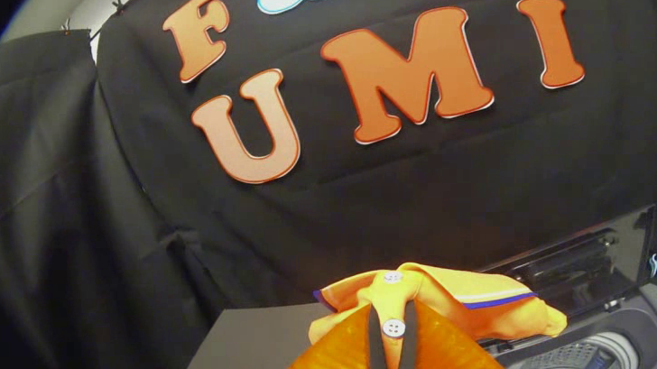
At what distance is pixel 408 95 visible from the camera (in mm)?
631

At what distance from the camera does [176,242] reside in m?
0.905

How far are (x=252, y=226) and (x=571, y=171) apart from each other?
0.974 m

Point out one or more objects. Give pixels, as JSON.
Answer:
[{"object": "dark grey top-loading washing machine", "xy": [646, 364]}, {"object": "ribbed metal drum", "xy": [587, 364]}]

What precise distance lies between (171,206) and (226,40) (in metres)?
0.628

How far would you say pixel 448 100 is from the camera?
2.011 feet

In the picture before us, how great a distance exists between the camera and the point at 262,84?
691 millimetres

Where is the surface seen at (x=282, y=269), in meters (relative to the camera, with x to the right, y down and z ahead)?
(-0.169, 0.326, 0.947)

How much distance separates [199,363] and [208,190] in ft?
1.958

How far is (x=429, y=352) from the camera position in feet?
0.283

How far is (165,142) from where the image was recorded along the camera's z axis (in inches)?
32.72

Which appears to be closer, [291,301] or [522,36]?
[522,36]

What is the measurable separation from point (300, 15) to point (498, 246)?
911 mm

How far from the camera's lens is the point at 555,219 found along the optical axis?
2.133 feet

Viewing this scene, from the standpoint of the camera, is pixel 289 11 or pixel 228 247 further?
pixel 228 247

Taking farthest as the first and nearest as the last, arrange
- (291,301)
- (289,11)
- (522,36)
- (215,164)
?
(291,301) > (215,164) > (289,11) > (522,36)

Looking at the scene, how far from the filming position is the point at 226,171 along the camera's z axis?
2.724 feet

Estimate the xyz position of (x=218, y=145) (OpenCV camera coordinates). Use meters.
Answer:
(-0.323, -0.125, 0.793)
